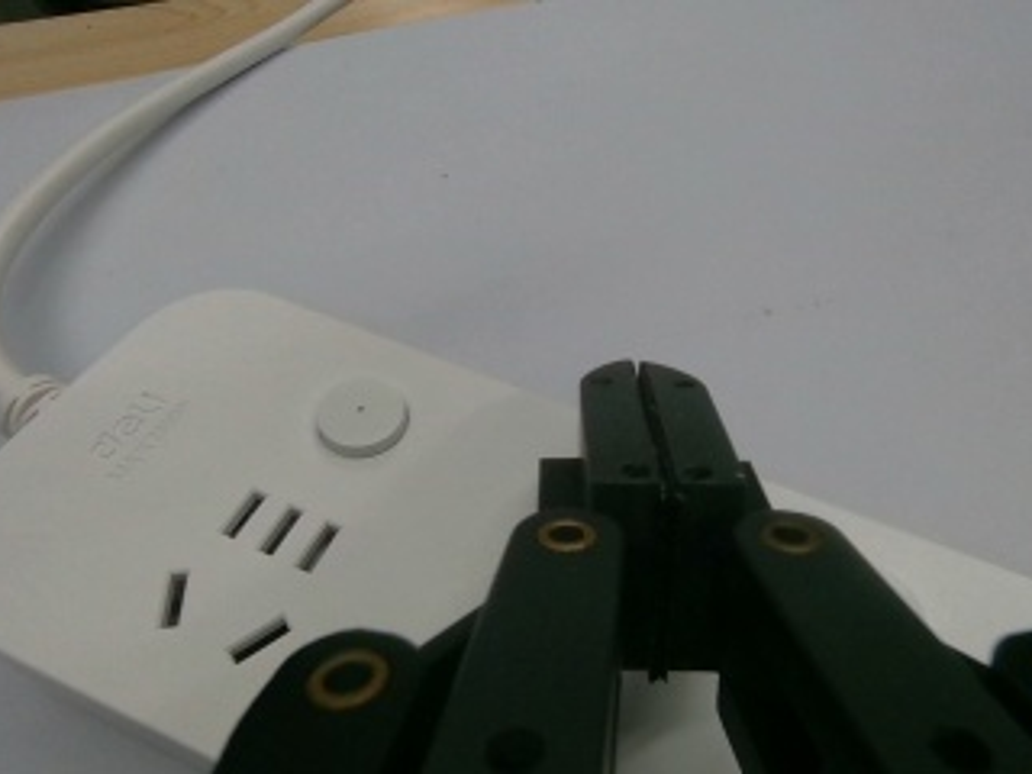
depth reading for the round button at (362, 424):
11.1 cm
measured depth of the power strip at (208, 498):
10.3 cm
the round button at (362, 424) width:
1.4 cm
